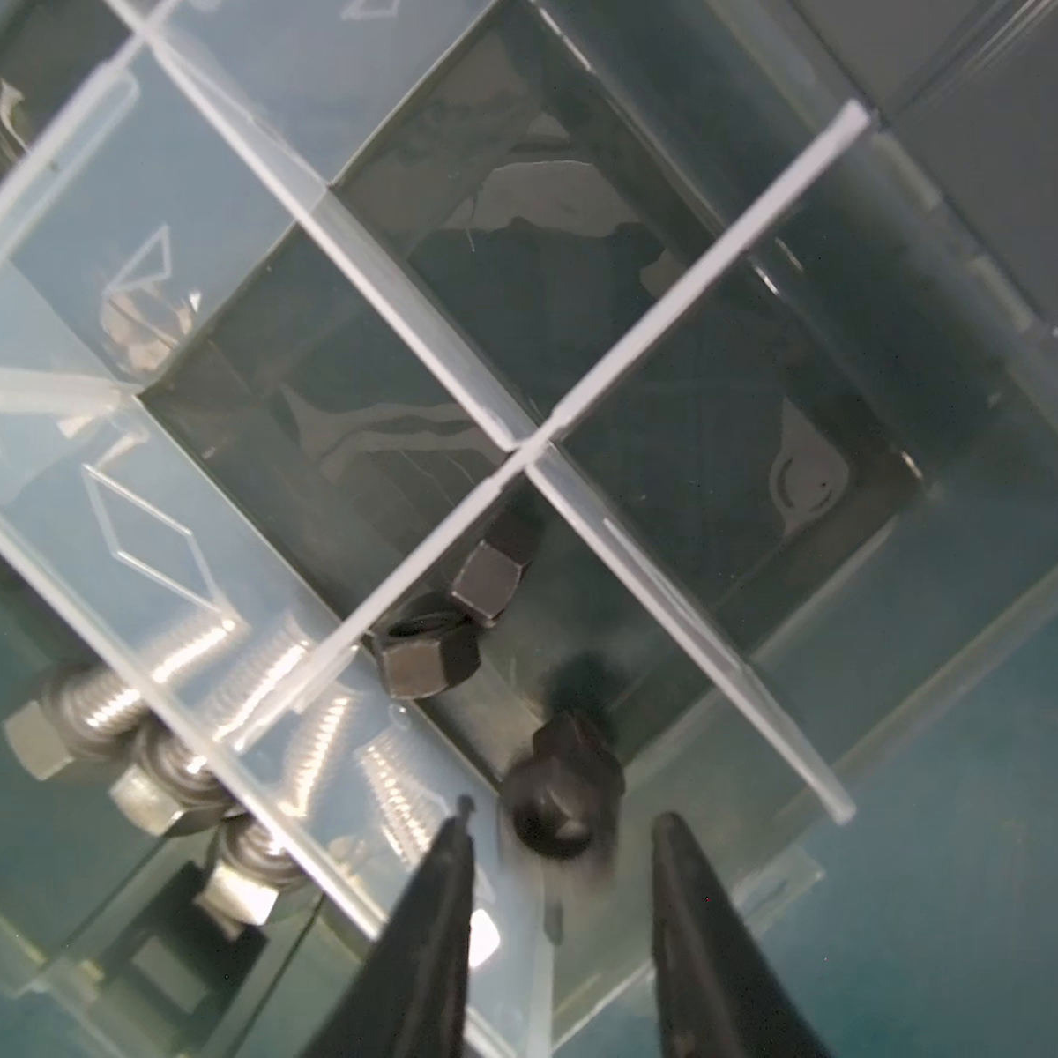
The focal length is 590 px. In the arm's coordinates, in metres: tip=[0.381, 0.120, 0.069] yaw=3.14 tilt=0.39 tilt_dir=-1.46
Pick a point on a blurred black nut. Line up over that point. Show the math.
Blurred black nut: pixel (562, 787)
Going straight down, the gripper lands at: (556, 718)
Gap right in the image ≈ 0.002 m
Gap up in the image ≈ -0.009 m
Image right, in the arm's axes = (cos(yaw), sin(yaw)) = (cos(3.14), sin(3.14)) = (-1.000, 0.002)
Image up, in the arm's axes = (-sin(yaw), cos(yaw)) = (-0.002, -1.000)
Move = gap right × image right + gap up × image up = 0.002 × (-1.000, 0.002) + (-0.009) × (-0.002, -1.000) = (-0.002, 0.009) m
Target = tip + move = (0.381, 0.120) + (-0.002, 0.009) = (0.379, 0.129) m
Distance to move = √((-0.002)² + 0.009²) = 0.009 m
Already lined up (within 0.02 m)? 0.009 < 0.02, so yes
